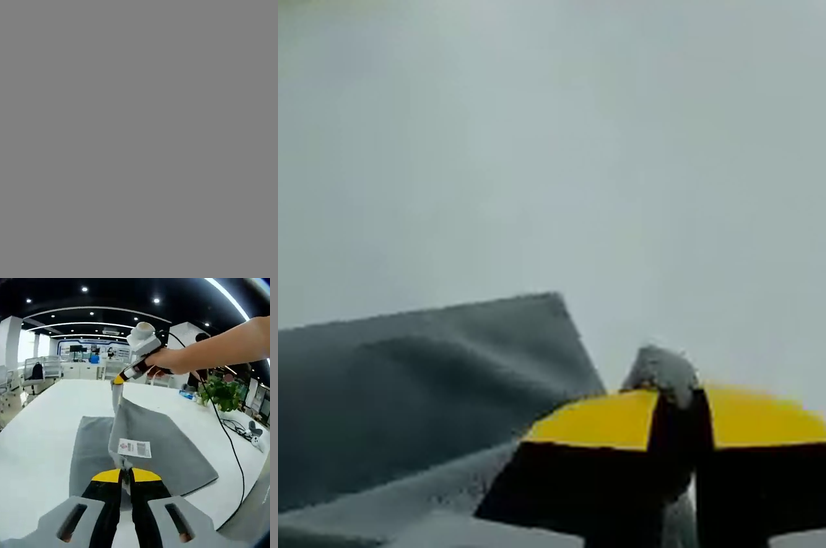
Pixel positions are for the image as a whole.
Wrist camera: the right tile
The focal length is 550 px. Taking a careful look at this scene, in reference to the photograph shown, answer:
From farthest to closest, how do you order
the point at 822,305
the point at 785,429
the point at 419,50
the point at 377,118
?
the point at 419,50 > the point at 377,118 > the point at 822,305 > the point at 785,429

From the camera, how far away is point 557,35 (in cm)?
42.8

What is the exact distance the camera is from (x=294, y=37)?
388 mm

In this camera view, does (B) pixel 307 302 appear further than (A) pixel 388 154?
No

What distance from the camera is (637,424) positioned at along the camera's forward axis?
105mm

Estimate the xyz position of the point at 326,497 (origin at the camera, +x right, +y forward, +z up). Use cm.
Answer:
(-11.0, 23.2, -11.0)

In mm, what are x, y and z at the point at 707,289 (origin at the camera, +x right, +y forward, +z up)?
(91, 318, -11)

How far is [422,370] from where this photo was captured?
0.892ft

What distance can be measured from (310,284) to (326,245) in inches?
1.04

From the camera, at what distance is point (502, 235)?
1.055 ft

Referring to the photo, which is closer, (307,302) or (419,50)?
(307,302)

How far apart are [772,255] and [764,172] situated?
7.5 cm

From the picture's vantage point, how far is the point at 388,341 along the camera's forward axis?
278 mm

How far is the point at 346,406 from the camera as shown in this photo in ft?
0.841

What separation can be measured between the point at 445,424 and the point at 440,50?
0.928 feet

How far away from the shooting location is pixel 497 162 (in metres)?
0.350

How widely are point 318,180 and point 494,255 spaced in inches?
4.87
